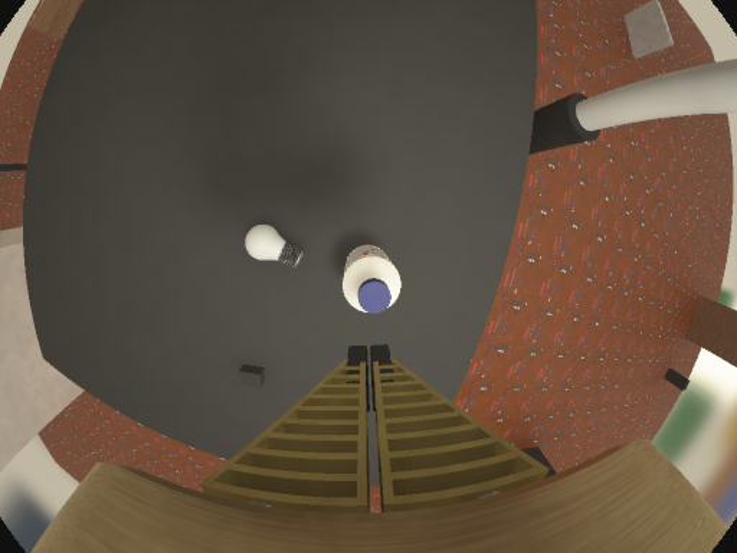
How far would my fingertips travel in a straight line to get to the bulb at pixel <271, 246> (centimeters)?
Looks like 25.4 centimeters.

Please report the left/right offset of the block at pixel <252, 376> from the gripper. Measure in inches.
Just about 7.0 inches to the left.

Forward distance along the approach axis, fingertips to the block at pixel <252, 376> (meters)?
Close to 0.242 meters.

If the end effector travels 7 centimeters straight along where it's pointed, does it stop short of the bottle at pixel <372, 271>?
Yes.

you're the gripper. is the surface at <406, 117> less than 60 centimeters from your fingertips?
Yes.

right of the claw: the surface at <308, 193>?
No.

